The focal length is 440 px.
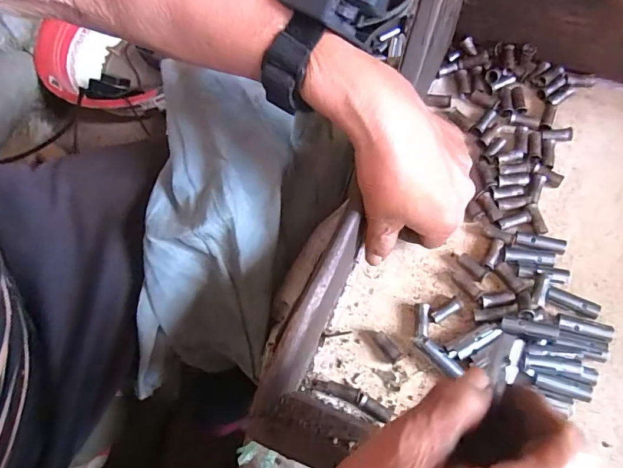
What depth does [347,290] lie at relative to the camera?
346 millimetres

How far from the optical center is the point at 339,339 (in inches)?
13.04

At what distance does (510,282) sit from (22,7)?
1.217ft

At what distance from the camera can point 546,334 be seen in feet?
0.96

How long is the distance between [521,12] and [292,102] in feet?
0.79

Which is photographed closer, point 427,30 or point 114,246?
point 427,30

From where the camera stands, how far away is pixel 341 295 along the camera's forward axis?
1.130ft

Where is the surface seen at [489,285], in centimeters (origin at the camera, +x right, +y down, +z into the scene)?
(13.8, 4.0, 33.1)

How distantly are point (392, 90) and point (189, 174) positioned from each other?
0.567 ft

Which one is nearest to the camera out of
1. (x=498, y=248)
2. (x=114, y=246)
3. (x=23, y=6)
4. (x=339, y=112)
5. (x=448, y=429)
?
(x=448, y=429)

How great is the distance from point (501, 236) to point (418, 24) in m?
0.17

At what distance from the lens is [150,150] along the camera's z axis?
0.40m

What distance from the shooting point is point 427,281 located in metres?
0.34

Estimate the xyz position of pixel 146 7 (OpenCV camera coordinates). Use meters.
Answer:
(-0.092, -0.127, 0.253)

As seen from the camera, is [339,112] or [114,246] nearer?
[339,112]

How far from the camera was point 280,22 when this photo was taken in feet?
0.80

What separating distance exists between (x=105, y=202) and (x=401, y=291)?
0.26 meters

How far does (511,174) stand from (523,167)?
0.01 metres

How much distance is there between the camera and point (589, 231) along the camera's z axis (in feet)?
1.10

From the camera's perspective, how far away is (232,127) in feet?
1.16

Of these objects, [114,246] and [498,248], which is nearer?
[498,248]

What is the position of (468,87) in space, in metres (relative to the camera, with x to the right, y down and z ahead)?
(0.144, -0.133, 0.394)

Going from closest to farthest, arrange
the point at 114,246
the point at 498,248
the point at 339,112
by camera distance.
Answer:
1. the point at 339,112
2. the point at 498,248
3. the point at 114,246
